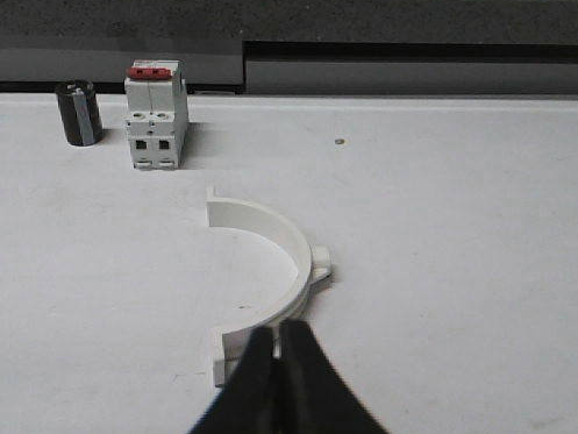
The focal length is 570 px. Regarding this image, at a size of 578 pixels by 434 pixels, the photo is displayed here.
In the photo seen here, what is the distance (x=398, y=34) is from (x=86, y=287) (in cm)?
33.9

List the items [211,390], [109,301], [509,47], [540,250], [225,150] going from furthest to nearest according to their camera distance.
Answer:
1. [509,47]
2. [225,150]
3. [540,250]
4. [109,301]
5. [211,390]

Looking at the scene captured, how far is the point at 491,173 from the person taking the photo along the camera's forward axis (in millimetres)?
451

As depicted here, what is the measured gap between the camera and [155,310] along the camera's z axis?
1.069ft

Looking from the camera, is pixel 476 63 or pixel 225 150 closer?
pixel 225 150

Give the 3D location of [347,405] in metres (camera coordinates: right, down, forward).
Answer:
(0.008, 0.027, 0.083)

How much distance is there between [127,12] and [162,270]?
258 mm

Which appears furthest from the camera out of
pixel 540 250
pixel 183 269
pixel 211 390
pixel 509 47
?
pixel 509 47

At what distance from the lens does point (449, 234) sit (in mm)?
389

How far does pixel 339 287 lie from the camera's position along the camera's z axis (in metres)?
0.345

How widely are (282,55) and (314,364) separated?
48.6cm

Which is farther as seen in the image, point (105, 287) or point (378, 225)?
point (378, 225)

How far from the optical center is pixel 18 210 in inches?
15.60

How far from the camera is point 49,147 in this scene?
0.464 meters

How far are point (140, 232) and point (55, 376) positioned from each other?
119 millimetres

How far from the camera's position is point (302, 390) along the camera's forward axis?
0.285ft

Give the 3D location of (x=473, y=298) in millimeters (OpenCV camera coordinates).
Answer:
(109, 48, 341)

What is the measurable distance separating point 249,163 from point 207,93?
136 mm

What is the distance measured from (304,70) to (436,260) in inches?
10.32

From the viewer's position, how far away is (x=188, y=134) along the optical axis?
1.607 feet

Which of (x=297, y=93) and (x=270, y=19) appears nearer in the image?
(x=270, y=19)

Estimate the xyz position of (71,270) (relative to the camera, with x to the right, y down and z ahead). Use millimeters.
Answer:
(-133, 33, 350)

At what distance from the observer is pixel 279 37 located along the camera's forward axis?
505mm
